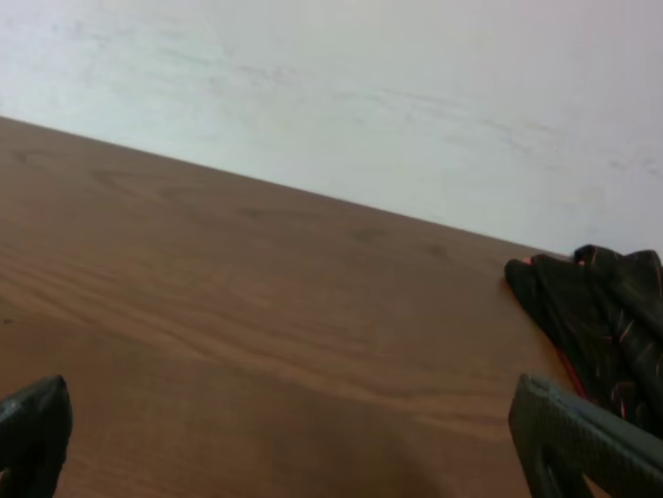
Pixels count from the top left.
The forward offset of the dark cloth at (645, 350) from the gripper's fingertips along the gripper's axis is 23.6 centimetres.
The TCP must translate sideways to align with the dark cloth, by 30.2 centimetres to the right.
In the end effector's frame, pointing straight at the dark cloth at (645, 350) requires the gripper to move down.
